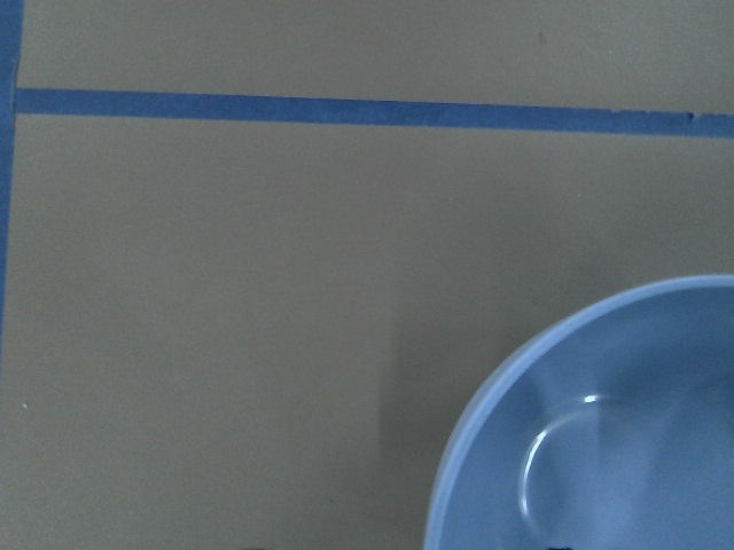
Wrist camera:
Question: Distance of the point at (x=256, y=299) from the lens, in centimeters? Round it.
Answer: about 20 cm

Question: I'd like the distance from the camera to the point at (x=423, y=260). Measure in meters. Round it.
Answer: about 0.20 m

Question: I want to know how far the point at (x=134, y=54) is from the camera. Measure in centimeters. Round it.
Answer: about 20 cm

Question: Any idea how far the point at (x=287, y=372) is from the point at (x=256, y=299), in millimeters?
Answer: about 29 mm

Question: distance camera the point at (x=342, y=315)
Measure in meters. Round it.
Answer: about 0.20 m

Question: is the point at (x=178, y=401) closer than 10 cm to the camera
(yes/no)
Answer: no

